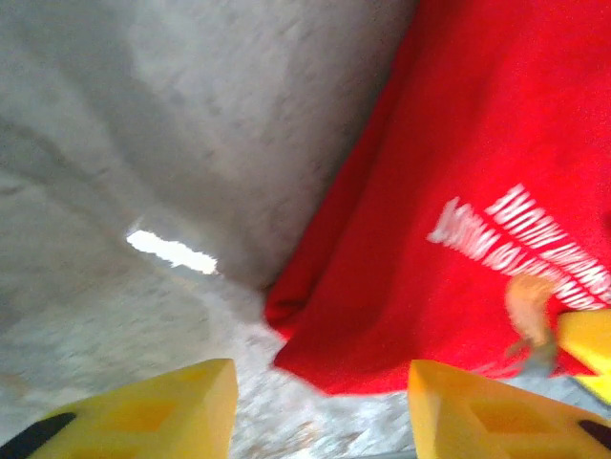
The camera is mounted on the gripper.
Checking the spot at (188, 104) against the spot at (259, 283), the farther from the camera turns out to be the spot at (259, 283).
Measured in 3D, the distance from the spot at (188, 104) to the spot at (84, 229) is 2.8 cm.
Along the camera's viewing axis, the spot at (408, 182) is 8.5 cm out.
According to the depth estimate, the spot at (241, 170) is 7.6 cm from the camera.
